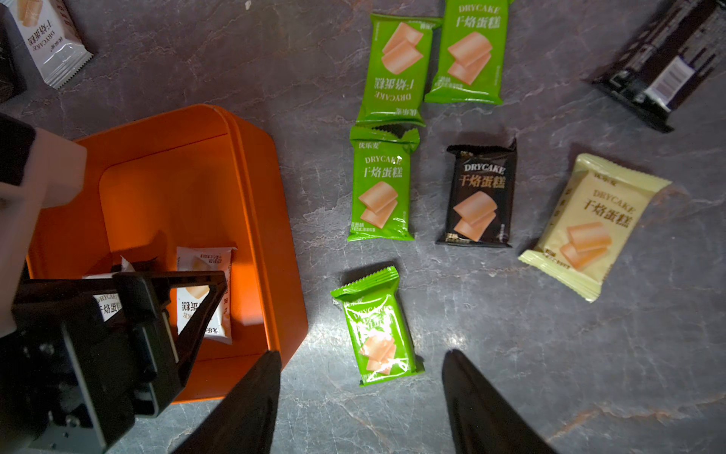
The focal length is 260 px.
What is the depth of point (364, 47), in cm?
20.4
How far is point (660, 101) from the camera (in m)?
0.162
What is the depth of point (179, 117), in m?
0.173
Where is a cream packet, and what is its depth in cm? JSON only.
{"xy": [608, 193], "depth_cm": 17.0}
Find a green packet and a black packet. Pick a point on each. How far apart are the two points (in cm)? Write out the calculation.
Green packet: at (402, 35), depth ≈ 18.4 cm
Black packet: at (485, 167), depth ≈ 17.7 cm
Gap in the image plane ≈ 10.7 cm
Depth gap = 18.4 - 17.7 = 0.7 cm
Total distance = √(gap in the image plane² + depth gap²) = √(10.7² + 0.7²) = 10.7 cm
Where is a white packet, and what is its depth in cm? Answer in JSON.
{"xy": [208, 259], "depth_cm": 22.4}
